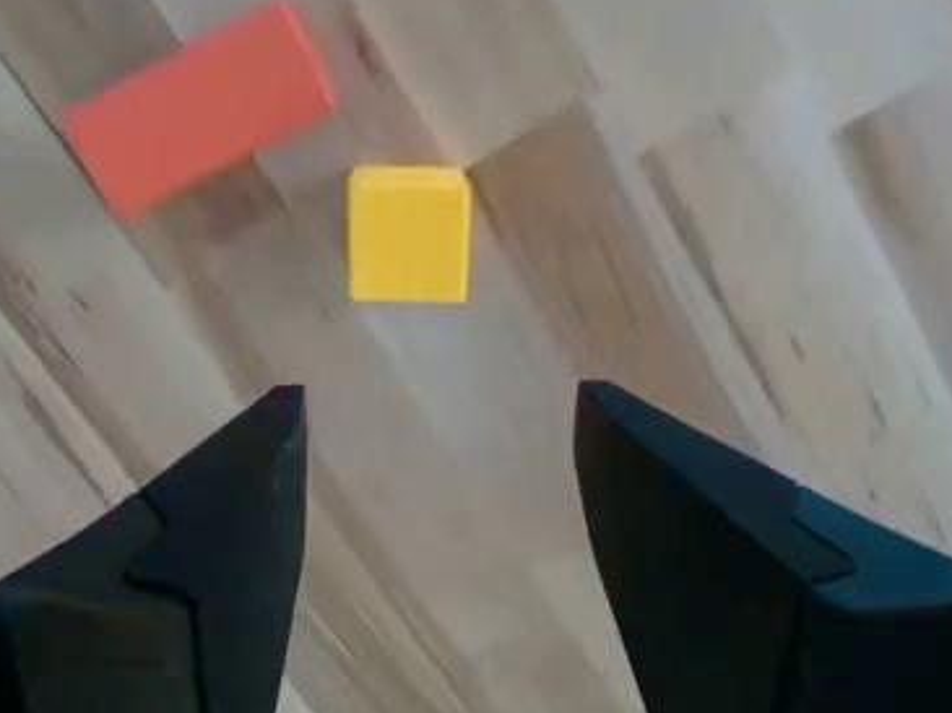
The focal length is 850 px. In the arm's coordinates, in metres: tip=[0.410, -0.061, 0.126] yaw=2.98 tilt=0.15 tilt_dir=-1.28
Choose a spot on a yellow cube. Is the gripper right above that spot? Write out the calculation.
Yellow cube: at (409, 230)
Where the gripper would land: (441, 257)
Offset right in the picture ≈ -0.008 m
Offset up in the picture ≈ 0.007 m
Picture right, in the arm's axes = (cos(yaw), sin(yaw)) = (cos(2.98), sin(2.98)) = (-0.987, 0.161)
Picture up, in the arm's axes = (-sin(yaw), cos(yaw)) = (-0.161, -0.987)
Move = offset right * picture right + offset up * picture up = -0.008 * (-0.987, 0.161) + 0.007 * (-0.161, -0.987) = (0.007, -0.008) m
New position = tip + move = (0.410, -0.061) + (0.007, -0.008) = (0.417, -0.069) m
Length of the move = sqrt(0.007^2 + (-0.008)^2) = 0.011 m
Lined up (within 0.02 m)? 0.011 < 0.02, so yes
